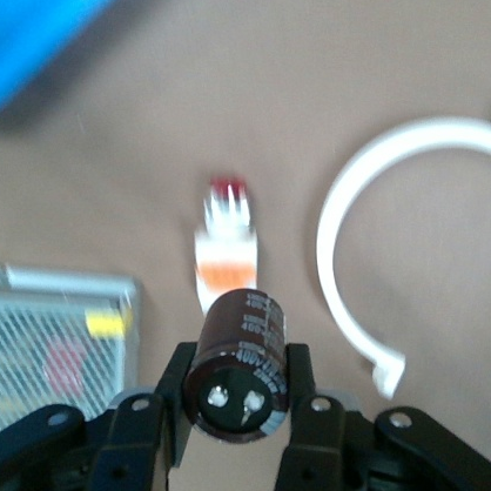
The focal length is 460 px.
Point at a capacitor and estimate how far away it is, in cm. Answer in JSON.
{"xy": [236, 379], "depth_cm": 12.3}
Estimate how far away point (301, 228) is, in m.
0.299
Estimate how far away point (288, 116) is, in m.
0.286
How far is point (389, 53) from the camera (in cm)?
28.0
